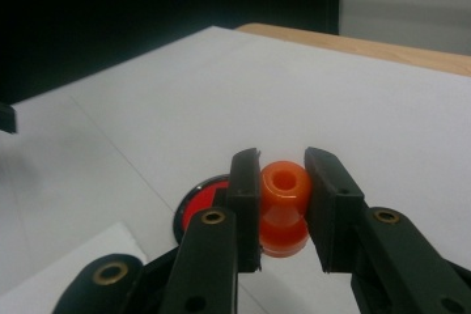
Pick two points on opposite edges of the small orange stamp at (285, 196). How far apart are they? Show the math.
Real size ≈ 3.5 cm
Edges: (285, 161), (285, 257)
Size in the image = 257 - 161 = 96 px
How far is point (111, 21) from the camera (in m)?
0.498
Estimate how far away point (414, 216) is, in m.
0.174
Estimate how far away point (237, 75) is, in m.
0.373
